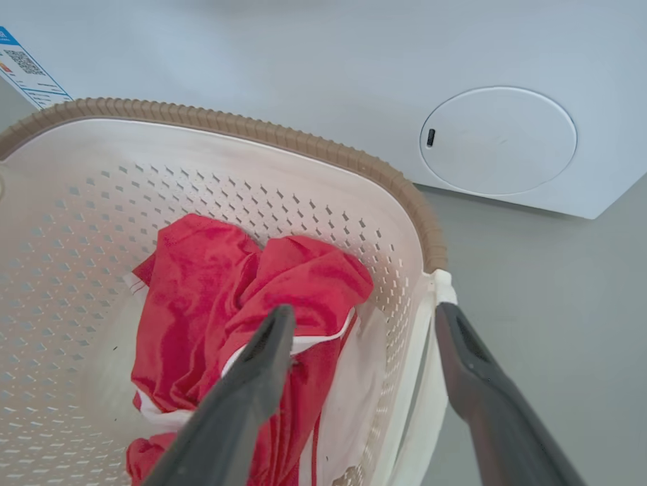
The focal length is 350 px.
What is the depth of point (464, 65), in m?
0.182
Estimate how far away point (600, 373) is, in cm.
30.6
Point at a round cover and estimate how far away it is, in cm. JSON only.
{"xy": [498, 141], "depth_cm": 22.7}
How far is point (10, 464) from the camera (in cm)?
21.4
